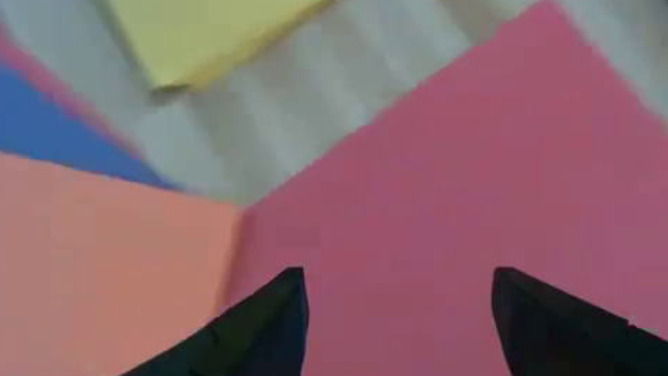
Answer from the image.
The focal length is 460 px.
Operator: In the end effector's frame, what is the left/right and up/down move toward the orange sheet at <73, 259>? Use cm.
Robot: 20.7 cm to the left, then 8.3 cm down
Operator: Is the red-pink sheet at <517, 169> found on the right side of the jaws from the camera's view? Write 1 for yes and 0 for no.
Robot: 1
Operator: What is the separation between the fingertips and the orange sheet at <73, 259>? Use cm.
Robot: About 28.6 cm
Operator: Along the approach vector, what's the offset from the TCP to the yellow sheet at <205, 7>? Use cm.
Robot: About 25.8 cm
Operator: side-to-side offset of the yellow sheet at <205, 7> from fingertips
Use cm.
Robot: 12.4 cm to the left
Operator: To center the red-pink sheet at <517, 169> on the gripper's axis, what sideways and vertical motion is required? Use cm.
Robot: 9.0 cm to the right, then 2.4 cm down
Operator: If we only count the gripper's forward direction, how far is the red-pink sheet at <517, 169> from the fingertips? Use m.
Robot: About 0.194 m
